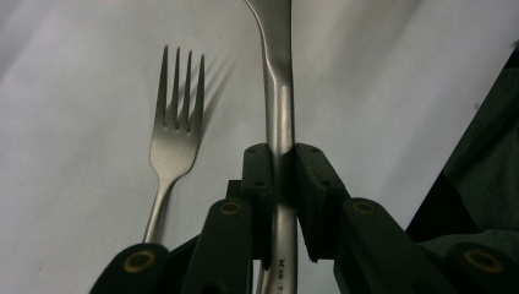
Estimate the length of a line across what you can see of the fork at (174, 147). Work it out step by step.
Actual size ≈ 2.3 cm
Edge pixels: (151, 144), (197, 150)
Apparent size = √((197 - 151)² + (150 - 144)²) = 46 px
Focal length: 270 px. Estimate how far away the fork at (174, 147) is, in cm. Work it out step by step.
Distance from the camera = focal length × actual size / apparent size = 270 × 2.3 / 46 = 13.5 cm
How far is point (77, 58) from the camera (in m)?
0.13
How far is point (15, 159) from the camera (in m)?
0.13
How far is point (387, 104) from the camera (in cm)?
14.7
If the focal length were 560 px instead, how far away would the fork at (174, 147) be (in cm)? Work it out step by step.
Distance from the camera = focal length × actual size / apparent size = 560 × 2.3 / 46 = 28.0 cm
